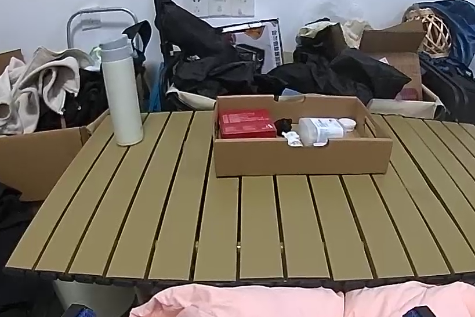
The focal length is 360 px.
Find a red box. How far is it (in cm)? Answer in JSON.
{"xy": [246, 124], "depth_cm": 67.7}
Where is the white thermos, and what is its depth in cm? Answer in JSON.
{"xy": [122, 91], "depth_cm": 63.5}
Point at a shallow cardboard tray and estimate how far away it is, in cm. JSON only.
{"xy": [303, 161], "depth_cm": 58.8}
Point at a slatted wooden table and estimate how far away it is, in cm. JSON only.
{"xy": [309, 230], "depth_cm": 49.6}
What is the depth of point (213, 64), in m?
0.929
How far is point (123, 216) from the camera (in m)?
0.526
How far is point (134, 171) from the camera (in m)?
0.624
